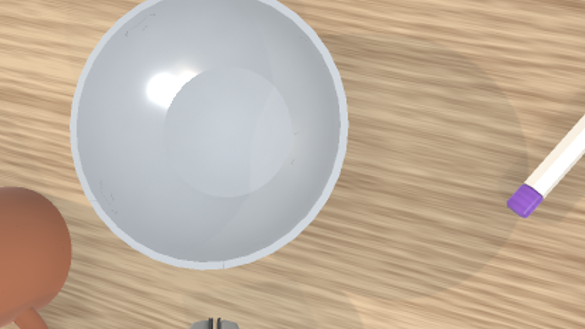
For this photo, is the point at x=128, y=20 or the bowl at x=209, y=126 closer to the camera?
A: the bowl at x=209, y=126
B: the point at x=128, y=20
=> B: the point at x=128, y=20
Does the camera see the point at x=330, y=185 from a shorter distance than the point at x=518, y=30?
A: Yes
B: No
=> A: Yes
How far is the point at x=68, y=316 from where the picture was taken?
A: 27 cm
B: 19 cm
C: 13 cm
=> A: 27 cm
From where this photo was taken, how far away is the point at x=484, y=319?
A: 11 cm
B: 2 cm
C: 5 cm
D: 25 cm
=> D: 25 cm
Between the bowl at x=209, y=126 and the point at x=330, y=185, how far is it?
A: 16 cm
B: 8 cm
=> B: 8 cm
How far is the point at x=244, y=166 from where the picture was taken?
A: 26 cm
B: 44 cm
C: 15 cm
D: 9 cm
=> A: 26 cm
What's the camera depth reading for the point at x=243, y=119?
A: 13 cm
B: 9 cm
C: 18 cm
D: 26 cm
=> D: 26 cm
